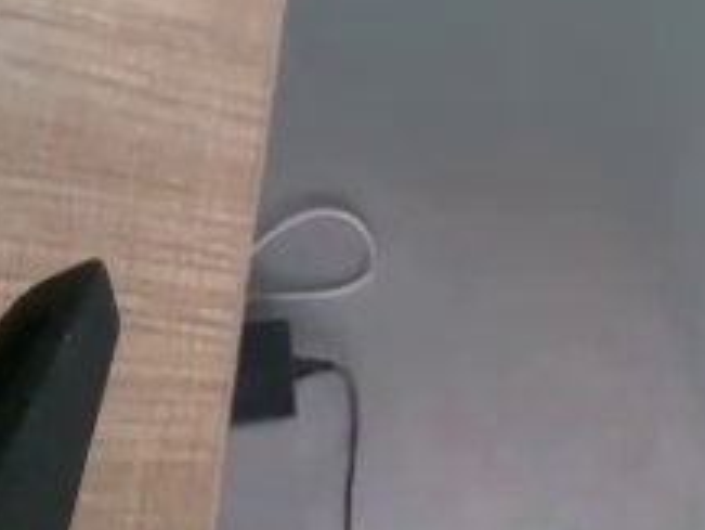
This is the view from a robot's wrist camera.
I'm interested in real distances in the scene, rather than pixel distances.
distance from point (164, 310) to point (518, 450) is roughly 0.961 m
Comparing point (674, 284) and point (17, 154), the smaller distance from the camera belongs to point (17, 154).
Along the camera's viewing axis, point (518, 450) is 1.188 m out.
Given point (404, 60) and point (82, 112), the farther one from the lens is point (404, 60).
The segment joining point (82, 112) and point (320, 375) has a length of 0.838 m.
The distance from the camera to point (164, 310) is 0.279 m.
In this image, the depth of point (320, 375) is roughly 1.095 m.
